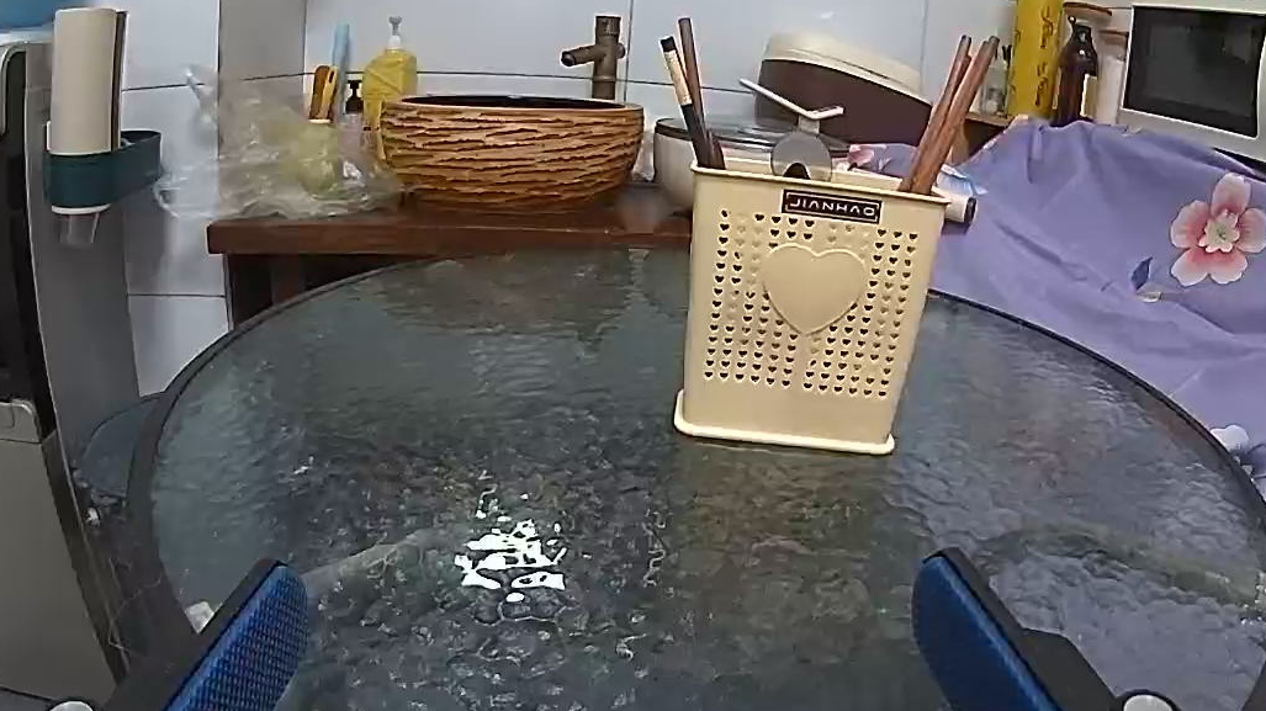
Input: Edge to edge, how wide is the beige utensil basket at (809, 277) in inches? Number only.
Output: 5.2
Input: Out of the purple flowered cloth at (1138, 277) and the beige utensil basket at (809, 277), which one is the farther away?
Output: purple flowered cloth
